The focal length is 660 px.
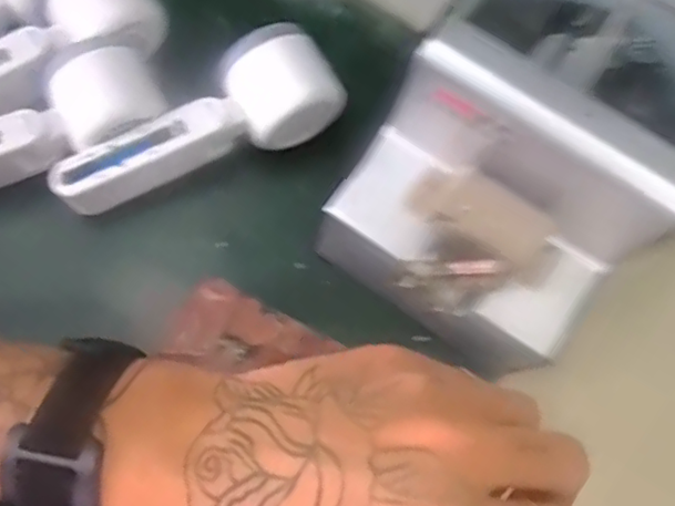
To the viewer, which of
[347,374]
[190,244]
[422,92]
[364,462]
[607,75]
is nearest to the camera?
[364,462]

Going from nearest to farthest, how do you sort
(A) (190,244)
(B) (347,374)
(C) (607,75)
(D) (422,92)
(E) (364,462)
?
(E) (364,462)
(B) (347,374)
(D) (422,92)
(C) (607,75)
(A) (190,244)

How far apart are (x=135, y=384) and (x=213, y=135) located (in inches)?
7.03

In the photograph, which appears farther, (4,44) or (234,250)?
(234,250)

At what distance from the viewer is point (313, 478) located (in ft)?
0.691

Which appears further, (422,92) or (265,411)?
(422,92)

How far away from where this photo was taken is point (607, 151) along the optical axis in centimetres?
27.5

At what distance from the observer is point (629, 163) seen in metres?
0.273

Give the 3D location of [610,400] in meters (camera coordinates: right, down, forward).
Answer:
(0.171, 0.094, 0.450)

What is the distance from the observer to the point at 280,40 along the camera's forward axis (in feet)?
1.204

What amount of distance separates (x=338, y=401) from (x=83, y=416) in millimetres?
88

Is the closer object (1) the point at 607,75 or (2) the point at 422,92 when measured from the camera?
(2) the point at 422,92

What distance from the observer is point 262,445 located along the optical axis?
0.219 meters

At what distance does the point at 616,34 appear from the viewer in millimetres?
306

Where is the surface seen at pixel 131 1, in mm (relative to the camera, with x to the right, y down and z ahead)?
(-130, -157, 399)

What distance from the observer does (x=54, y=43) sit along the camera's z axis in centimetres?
36.5

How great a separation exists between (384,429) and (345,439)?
0.013 m

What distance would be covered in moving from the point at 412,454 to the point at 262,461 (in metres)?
0.048

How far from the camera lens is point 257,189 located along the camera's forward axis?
1.413 ft

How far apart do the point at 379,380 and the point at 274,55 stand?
0.210m

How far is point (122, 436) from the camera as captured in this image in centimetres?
22.1

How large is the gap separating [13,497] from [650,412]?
0.382 metres

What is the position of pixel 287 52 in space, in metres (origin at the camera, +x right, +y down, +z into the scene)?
(-0.030, -0.113, 0.368)
